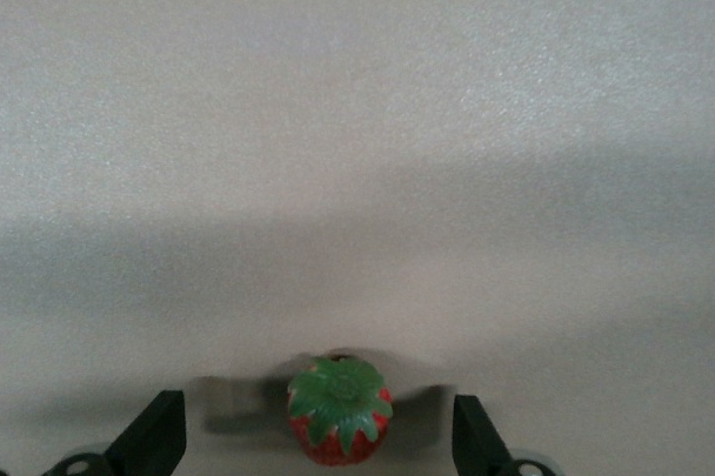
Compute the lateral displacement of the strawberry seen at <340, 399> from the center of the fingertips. right 0.8cm
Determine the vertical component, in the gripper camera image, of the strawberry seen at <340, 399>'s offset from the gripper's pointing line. up 2.0cm
